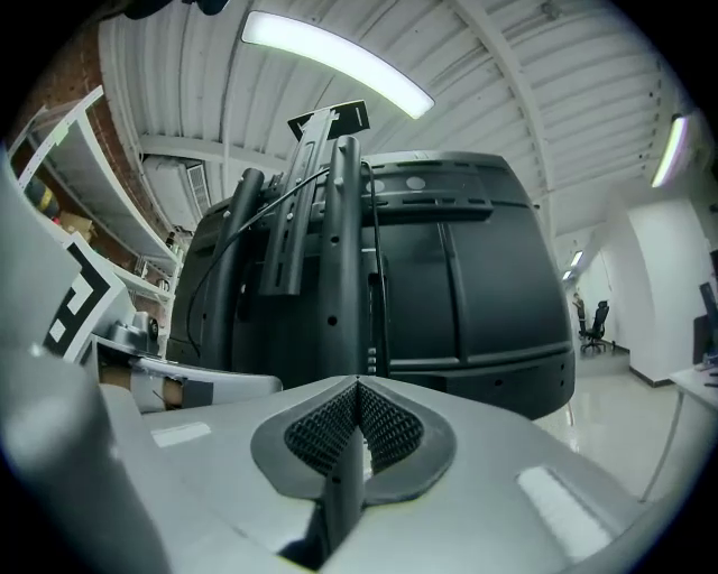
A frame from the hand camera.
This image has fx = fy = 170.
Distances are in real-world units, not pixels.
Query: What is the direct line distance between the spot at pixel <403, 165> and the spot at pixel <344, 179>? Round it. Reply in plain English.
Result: Straight line: 5 inches.
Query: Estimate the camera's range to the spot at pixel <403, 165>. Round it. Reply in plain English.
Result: The camera is 10 inches from the spot at pixel <403, 165>.
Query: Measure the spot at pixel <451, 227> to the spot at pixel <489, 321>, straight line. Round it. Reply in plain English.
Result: Somewhere around 8 inches.
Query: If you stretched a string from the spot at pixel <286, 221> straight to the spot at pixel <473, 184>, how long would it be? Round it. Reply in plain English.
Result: I'd say 13 inches.
